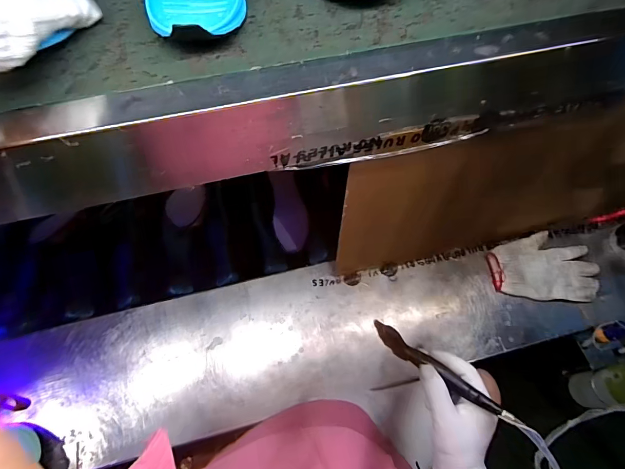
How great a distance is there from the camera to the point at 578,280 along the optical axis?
66.8 cm

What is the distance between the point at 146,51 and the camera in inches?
13.30

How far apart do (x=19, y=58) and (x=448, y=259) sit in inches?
26.37

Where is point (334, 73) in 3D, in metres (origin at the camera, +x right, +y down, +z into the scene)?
(0.019, -0.143, 0.314)

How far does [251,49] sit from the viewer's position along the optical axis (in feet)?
1.11

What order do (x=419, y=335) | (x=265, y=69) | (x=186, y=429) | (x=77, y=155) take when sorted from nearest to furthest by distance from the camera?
(x=265, y=69) → (x=186, y=429) → (x=419, y=335) → (x=77, y=155)

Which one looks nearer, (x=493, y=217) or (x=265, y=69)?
(x=265, y=69)

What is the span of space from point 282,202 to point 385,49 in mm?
448

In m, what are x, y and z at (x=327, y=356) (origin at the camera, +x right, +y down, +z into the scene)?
(0.026, 0.209, 0.604)

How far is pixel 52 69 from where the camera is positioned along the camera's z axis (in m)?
0.32

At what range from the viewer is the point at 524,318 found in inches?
25.11

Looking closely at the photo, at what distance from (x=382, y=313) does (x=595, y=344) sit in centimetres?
38.9

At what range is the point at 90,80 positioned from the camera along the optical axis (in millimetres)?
321

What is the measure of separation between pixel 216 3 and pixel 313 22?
0.313ft

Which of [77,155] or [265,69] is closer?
[265,69]

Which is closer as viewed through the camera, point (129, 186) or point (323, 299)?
point (323, 299)

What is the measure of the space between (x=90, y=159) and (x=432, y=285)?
0.73 meters

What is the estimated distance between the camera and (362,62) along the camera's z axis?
0.32 meters

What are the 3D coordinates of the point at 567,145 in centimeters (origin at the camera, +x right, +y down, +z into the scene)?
(37.3, -13.0, 51.8)

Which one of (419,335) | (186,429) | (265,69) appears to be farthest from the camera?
(419,335)

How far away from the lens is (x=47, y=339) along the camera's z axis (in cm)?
60.8

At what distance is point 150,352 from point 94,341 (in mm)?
101

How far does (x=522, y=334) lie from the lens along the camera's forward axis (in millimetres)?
630
